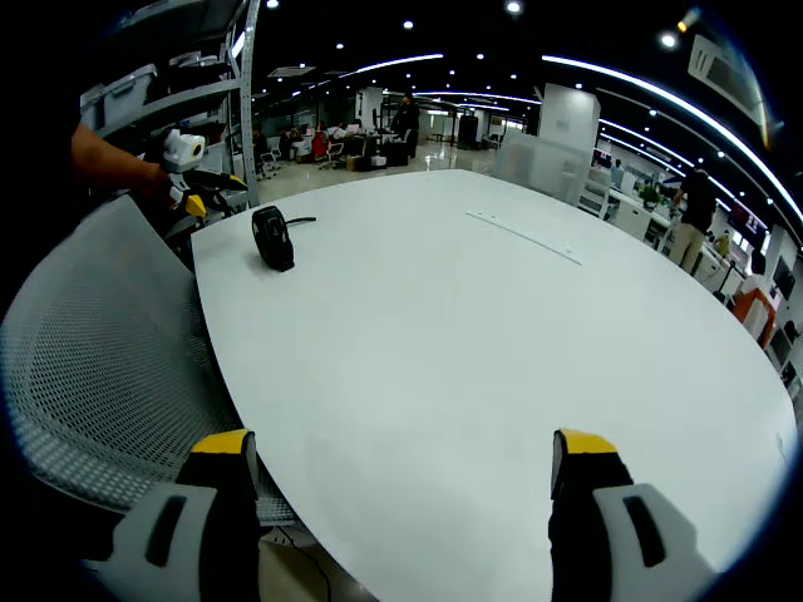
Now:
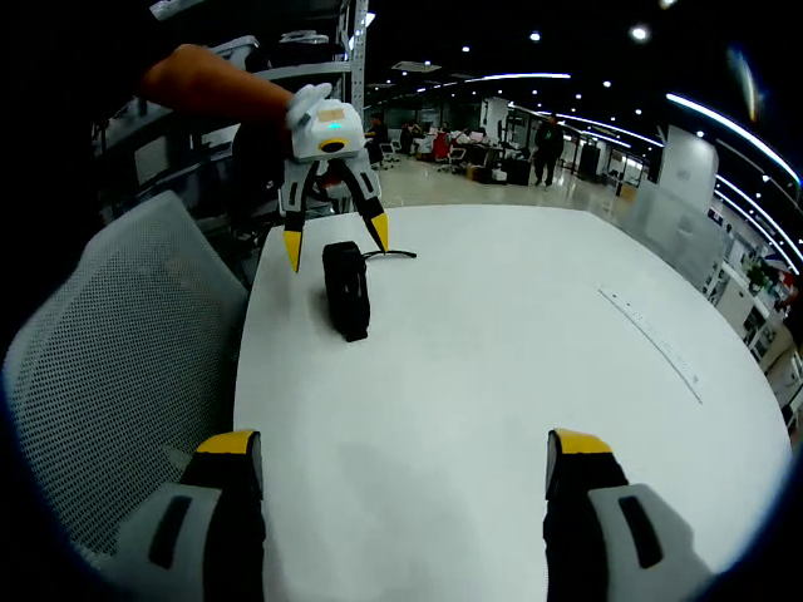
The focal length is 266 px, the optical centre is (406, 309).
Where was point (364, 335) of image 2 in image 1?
[293, 265]
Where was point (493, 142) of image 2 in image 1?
[370, 130]
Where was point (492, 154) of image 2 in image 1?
[370, 143]
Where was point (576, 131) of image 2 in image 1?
[452, 105]
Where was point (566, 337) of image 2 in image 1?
[439, 240]
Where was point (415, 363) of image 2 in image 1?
[331, 270]
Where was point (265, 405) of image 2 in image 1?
[231, 322]
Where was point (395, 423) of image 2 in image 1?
[327, 301]
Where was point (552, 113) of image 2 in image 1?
[427, 92]
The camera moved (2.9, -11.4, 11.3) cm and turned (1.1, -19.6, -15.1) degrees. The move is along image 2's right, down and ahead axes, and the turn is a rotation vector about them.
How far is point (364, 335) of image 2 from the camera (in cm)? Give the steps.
In image 1: (293, 265)
Lens distortion: too large to triangulate
Depth ≈ 29.6 cm
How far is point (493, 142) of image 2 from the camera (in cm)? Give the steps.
In image 1: (370, 130)
Lens distortion: too large to triangulate
Depth ≈ 408.6 cm
